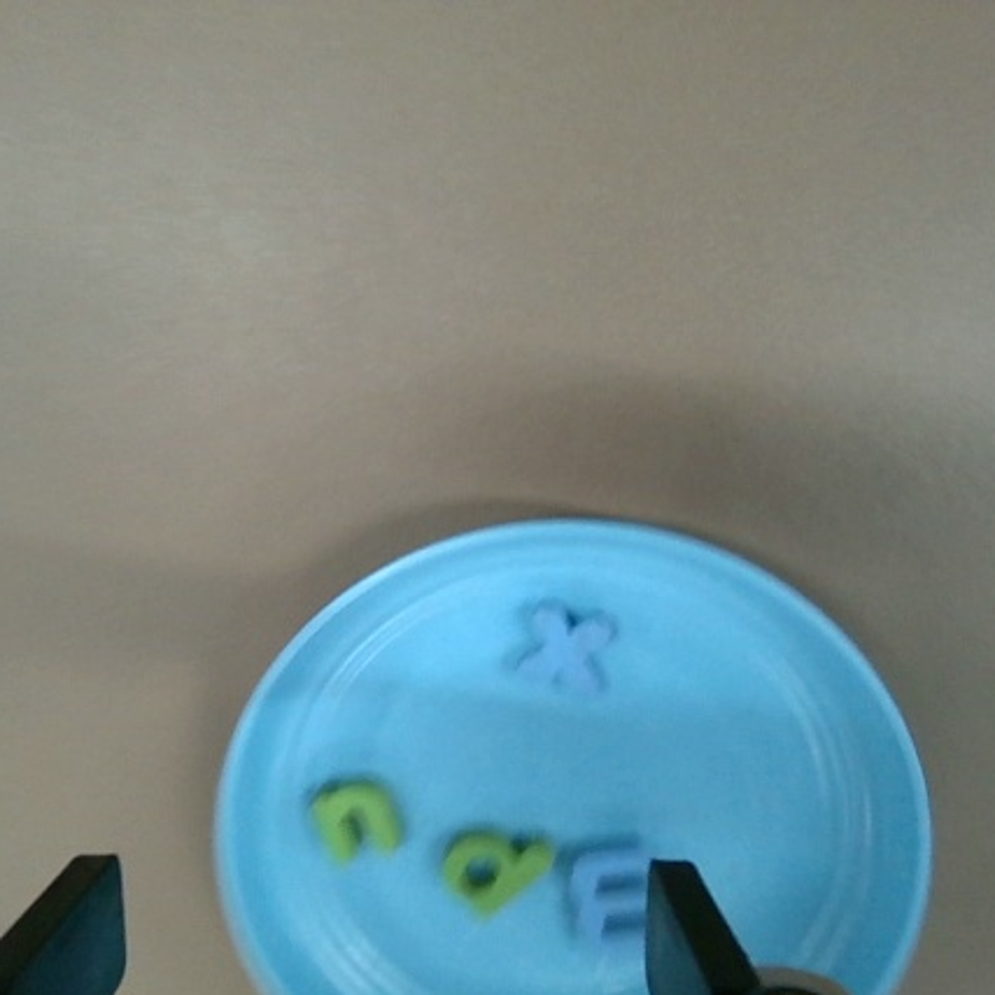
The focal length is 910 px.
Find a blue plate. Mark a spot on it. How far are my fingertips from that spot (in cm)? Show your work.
Where the fingertips would meet: pixel (384, 910), depth ≈ 16.4 cm
Blue plate: pixel (739, 744), depth ≈ 26.6 cm
Forward = object depth - fingertip depth = 26.6 - 16.4 = 10.2 cm
Right of the fingertips ≈ 9.9 cm
Down from the fingertips ≈ -1.0 cm
Distance = √(forward² + right² + down²) = √(10.2² + 9.9² + (-1.0)²) = 14.2 cm
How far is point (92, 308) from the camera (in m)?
0.257
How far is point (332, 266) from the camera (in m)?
0.249
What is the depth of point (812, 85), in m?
0.230
